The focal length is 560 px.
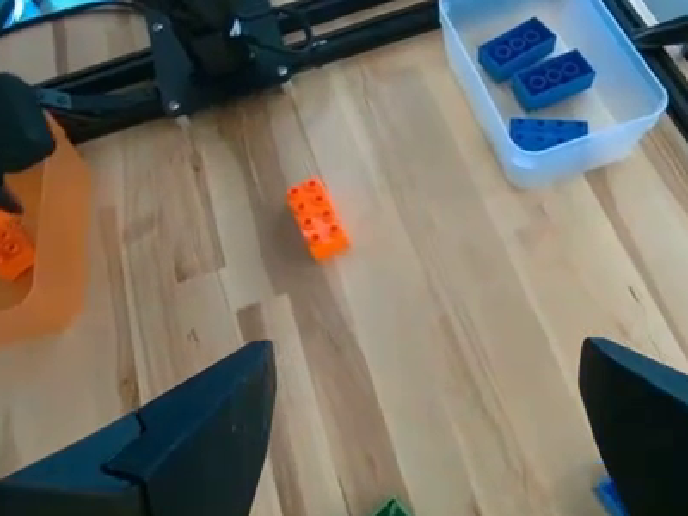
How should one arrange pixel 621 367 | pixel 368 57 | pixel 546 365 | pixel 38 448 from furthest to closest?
1. pixel 368 57
2. pixel 38 448
3. pixel 546 365
4. pixel 621 367

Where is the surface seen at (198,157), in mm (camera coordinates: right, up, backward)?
(-133, 93, -527)

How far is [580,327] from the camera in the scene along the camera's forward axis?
406 mm

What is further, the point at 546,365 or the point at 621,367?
the point at 546,365

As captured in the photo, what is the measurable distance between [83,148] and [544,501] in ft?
1.653

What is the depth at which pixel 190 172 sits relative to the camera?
1.707 ft

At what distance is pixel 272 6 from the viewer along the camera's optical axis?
587 mm

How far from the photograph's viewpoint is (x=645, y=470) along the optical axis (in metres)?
0.081

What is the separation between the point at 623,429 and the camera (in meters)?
0.086

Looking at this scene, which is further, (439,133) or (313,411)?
(439,133)

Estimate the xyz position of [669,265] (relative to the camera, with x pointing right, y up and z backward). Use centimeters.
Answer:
(25.2, -0.6, -41.5)

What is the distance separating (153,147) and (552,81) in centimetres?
36.8

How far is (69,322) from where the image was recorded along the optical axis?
0.473m

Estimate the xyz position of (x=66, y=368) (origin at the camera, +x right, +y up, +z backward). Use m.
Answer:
(-0.221, -0.089, -0.458)

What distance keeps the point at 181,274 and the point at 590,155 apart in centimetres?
35.0

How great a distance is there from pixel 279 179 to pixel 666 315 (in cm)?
33.4

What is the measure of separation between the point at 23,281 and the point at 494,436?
411mm

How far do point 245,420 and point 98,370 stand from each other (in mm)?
409

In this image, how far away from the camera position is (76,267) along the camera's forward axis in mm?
481

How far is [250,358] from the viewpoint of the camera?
0.319 ft

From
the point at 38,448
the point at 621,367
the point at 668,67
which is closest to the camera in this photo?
the point at 621,367

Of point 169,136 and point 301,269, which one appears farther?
point 169,136

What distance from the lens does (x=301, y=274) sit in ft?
1.511
